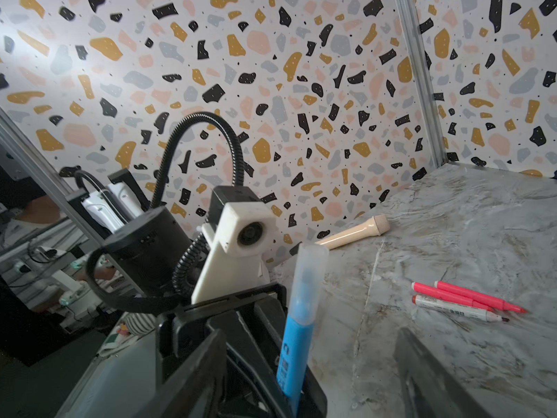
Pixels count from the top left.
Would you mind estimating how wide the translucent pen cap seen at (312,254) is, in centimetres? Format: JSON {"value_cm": 1.4}
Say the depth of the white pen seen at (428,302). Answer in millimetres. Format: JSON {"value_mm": 390}
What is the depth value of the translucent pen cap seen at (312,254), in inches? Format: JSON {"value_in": 4.4}
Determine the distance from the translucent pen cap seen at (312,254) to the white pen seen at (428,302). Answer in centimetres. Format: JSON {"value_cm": 36.3}
